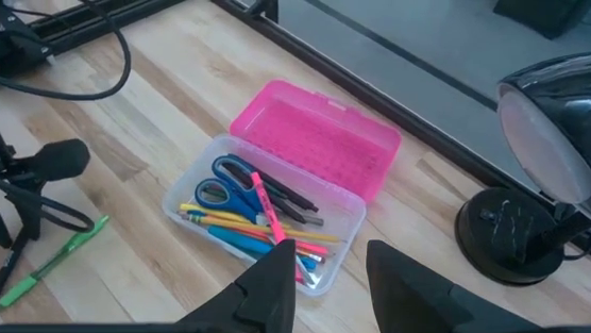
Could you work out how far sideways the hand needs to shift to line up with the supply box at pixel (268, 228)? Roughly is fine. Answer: left by 5 cm
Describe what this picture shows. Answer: An open pencil box with a pink lid, filled with pens, pencils and scissors, sits on a wooden tabletop near a black lamp, a green pen and some black cables, with dark gripper fingers at the bottom edge.
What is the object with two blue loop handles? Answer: A pair of scissors
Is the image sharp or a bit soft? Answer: The image is a bit soft, with fine details slightly blurred.
